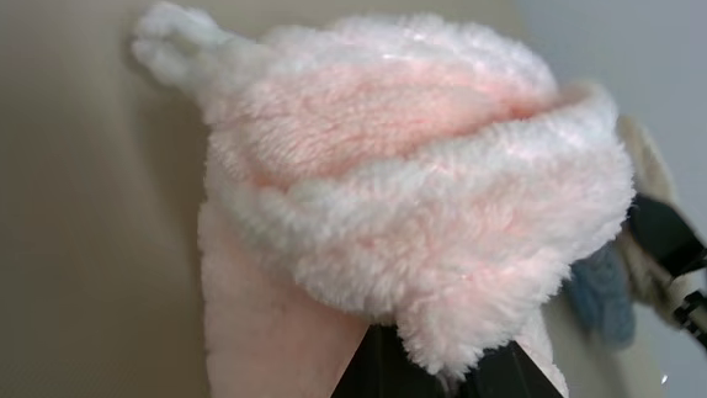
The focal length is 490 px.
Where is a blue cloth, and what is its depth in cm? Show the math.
Location: (597, 286)
Edges: (575, 312), (628, 291)
Apparent size = √((628 - 575)² + (312 - 291)²) = 57 px
Real size ≈ 4.5 cm
Distance = focal length × real size / apparent size = 490 × 4.5 / 57 = 38.7 cm
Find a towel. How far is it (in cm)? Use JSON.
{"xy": [408, 175], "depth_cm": 6.6}
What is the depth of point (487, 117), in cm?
8.0
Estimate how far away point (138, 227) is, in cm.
11.2
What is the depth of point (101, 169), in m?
0.110
